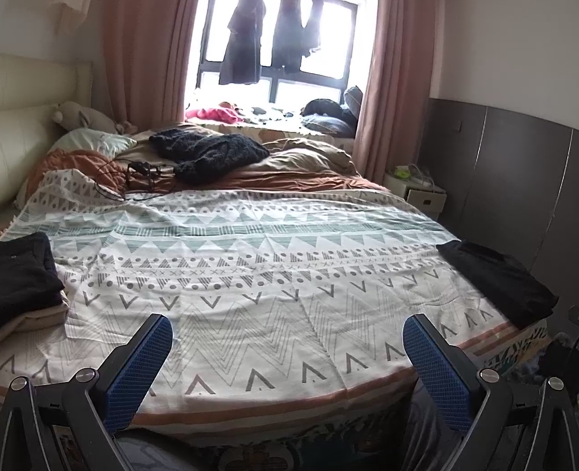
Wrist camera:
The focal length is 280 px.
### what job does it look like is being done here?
folding or sorting clothes

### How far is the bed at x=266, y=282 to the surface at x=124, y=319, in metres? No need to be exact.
~0.3 metres

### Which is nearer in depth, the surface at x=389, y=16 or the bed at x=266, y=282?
the bed at x=266, y=282

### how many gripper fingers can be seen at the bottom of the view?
two fingers

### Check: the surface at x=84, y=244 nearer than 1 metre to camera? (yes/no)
yes

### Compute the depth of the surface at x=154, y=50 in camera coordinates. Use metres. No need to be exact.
~1.3 metres

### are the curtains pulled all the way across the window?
no, they're open and you can see the window between them.

